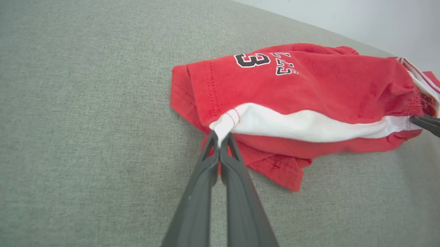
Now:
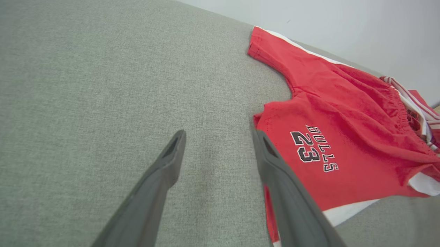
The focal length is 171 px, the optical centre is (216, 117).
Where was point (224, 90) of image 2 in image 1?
hidden
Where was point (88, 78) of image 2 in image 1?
[50, 71]
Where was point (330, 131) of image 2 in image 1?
hidden
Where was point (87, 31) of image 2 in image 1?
[55, 19]
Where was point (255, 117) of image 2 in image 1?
hidden
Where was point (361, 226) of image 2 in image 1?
[363, 225]
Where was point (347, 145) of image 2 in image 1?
hidden
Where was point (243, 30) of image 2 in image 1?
[235, 10]
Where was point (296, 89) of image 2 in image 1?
hidden
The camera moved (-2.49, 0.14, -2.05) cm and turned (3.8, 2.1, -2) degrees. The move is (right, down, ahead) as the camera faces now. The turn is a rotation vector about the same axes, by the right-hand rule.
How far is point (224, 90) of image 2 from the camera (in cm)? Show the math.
In image 1: hidden, so can't triangulate
Depth by eye ≈ 20.0 cm
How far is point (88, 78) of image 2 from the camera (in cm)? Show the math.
In image 1: (50, 71)
Lens distortion: too large to triangulate
Depth by eye ≈ 15.8 cm
